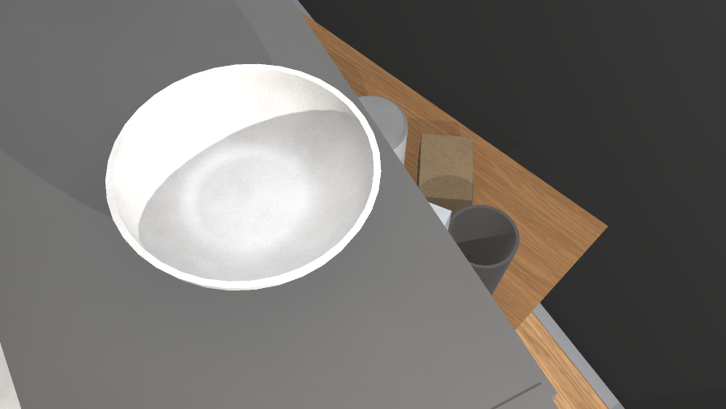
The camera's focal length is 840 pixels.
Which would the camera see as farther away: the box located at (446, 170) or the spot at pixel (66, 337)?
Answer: The box located at (446, 170), I'd say.
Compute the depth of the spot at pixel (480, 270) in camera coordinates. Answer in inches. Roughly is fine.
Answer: About 29 in.
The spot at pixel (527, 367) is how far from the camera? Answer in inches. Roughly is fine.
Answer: Looks like 13 in.
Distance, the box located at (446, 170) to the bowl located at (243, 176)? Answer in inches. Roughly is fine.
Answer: Estimated: 20 in.
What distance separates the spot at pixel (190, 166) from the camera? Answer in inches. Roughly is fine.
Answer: Depth: 15 in.
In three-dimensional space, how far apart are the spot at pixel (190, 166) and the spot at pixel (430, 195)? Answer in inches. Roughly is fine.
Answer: Around 19 in, point to point.
